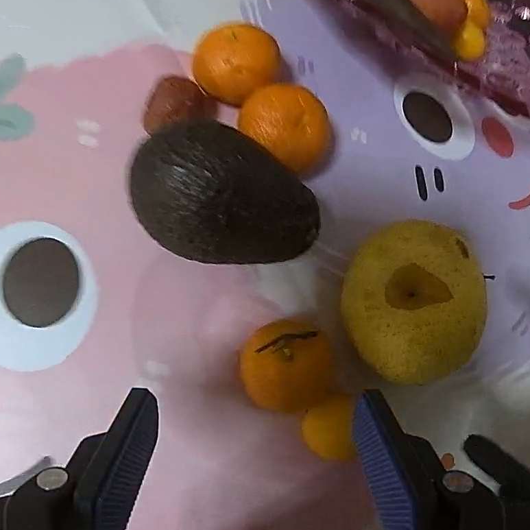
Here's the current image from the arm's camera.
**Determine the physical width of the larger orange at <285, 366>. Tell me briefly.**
Looks like 3.9cm.

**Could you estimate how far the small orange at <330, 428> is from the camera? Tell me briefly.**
About 16.9cm.

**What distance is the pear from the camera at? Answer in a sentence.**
The pear sits about 16.0cm away.

